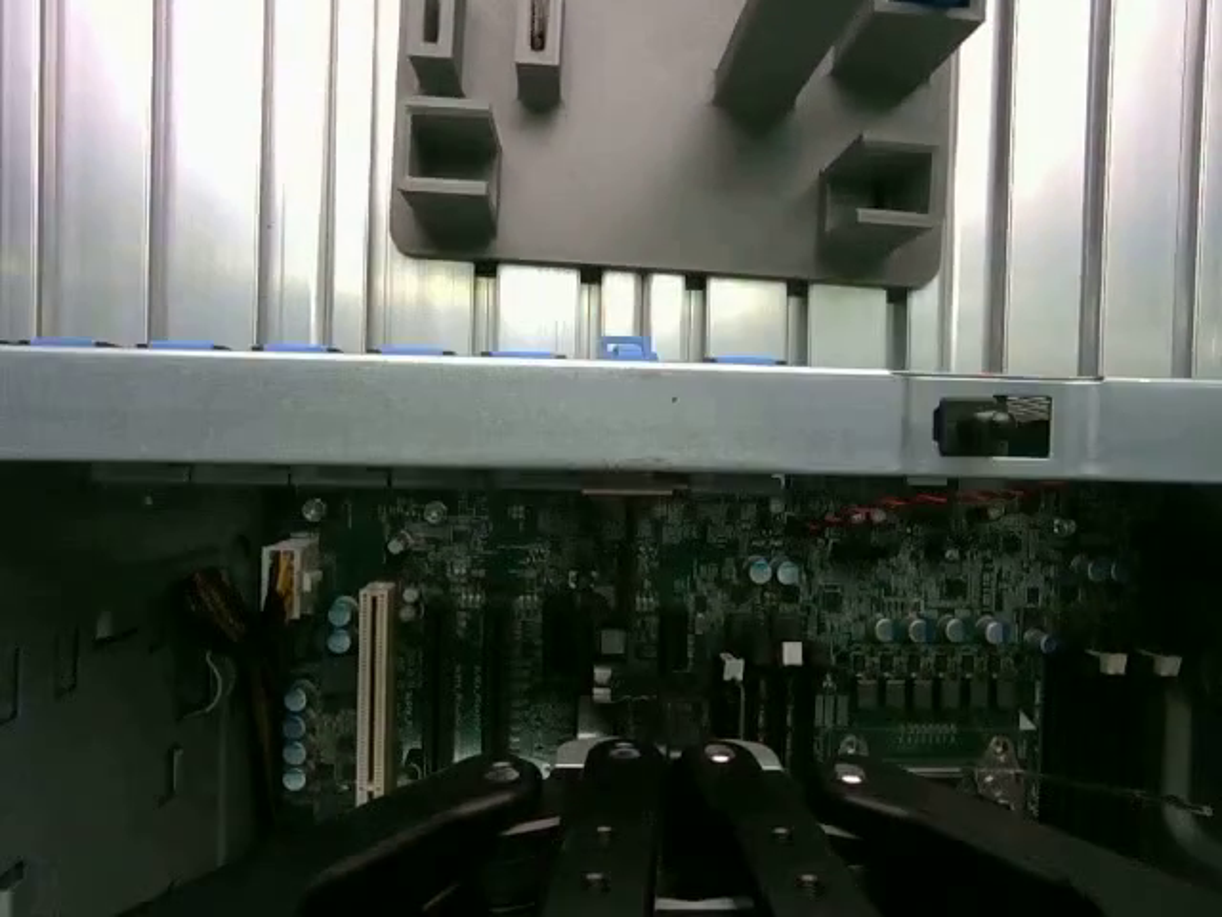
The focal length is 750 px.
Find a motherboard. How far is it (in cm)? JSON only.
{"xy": [812, 619], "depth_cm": 27.1}
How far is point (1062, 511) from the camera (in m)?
0.276
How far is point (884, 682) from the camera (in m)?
0.271
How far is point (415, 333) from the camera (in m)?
0.280
